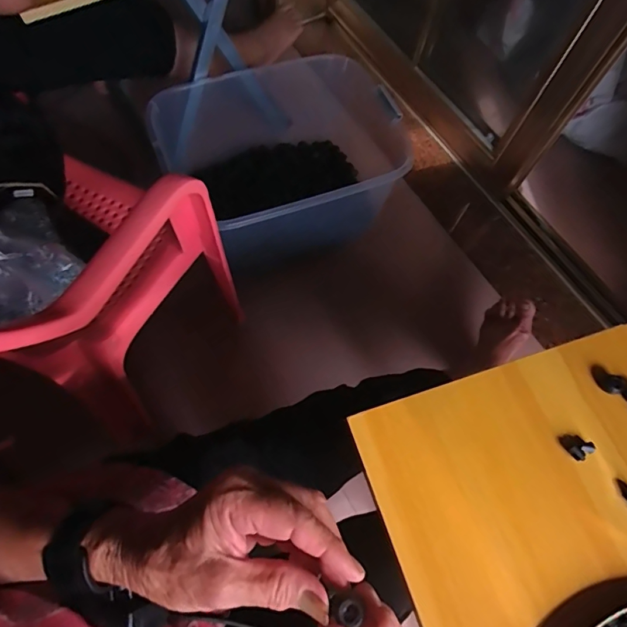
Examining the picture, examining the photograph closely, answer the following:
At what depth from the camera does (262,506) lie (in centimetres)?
24.2

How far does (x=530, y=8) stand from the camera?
3.773 ft

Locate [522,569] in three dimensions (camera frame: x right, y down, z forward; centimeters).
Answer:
(16.5, 20.2, 34.1)

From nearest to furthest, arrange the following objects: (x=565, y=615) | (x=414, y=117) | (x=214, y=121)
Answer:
(x=565, y=615), (x=214, y=121), (x=414, y=117)

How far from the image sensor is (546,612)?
0.33m

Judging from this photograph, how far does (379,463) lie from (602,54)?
829 millimetres

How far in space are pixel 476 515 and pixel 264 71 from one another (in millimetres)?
916

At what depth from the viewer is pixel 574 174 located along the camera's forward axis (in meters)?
1.23

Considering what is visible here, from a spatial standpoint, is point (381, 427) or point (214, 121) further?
point (214, 121)

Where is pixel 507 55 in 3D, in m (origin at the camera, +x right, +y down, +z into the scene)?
(0.567, -0.754, 1.264)

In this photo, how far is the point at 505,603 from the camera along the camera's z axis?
331 millimetres

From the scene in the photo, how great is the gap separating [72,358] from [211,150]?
24.37 inches

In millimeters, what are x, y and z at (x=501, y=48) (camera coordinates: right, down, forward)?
(537, -757, 1234)

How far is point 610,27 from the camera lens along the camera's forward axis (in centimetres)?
72.4

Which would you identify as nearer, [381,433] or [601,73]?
[381,433]

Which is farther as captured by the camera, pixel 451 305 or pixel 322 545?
pixel 451 305

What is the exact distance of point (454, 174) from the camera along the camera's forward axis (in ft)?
3.74

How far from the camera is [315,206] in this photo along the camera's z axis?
0.78m

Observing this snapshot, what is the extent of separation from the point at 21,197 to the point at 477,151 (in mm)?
990

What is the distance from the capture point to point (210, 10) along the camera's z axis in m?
0.76

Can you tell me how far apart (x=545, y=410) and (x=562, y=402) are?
19mm

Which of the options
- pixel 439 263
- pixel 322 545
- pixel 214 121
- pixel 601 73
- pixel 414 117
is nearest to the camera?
pixel 322 545

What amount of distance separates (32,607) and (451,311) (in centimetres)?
96.6
